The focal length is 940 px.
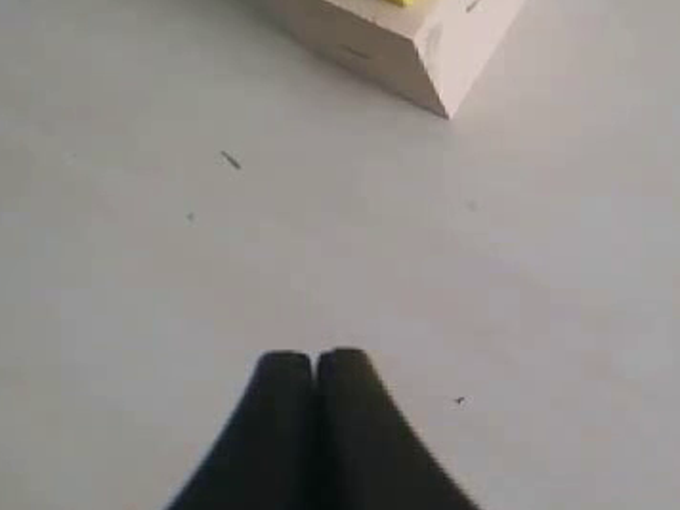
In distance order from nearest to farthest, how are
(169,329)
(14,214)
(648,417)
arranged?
(648,417) → (169,329) → (14,214)

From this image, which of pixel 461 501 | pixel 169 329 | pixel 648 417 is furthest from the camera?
pixel 169 329

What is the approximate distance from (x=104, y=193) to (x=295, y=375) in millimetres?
370

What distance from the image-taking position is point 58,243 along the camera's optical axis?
18.16 inches

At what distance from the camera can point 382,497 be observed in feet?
0.279

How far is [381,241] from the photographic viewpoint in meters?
0.413

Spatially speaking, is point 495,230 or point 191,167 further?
point 191,167

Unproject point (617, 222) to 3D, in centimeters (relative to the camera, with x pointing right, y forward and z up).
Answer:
(11.2, 38.6, 1.4)

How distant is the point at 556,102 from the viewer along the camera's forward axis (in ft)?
1.326

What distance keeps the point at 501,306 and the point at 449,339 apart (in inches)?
0.98

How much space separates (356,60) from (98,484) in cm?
21.9

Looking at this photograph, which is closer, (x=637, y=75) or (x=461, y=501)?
(x=461, y=501)

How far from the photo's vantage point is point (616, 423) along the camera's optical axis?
0.370 m

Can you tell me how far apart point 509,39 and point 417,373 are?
0.501ft

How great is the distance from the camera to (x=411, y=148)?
0.419m

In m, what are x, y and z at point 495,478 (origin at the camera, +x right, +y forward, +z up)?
(0.060, 0.378, -0.085)

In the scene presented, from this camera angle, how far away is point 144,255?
44.6 cm

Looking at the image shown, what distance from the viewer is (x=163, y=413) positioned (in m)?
0.425

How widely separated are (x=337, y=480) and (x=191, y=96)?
38.7 centimetres

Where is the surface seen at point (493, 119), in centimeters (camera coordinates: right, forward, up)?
(6.7, 41.1, 5.9)

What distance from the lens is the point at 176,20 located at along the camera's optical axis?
472 millimetres

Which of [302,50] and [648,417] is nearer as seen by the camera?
[648,417]

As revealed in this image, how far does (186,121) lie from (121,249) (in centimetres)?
7.0
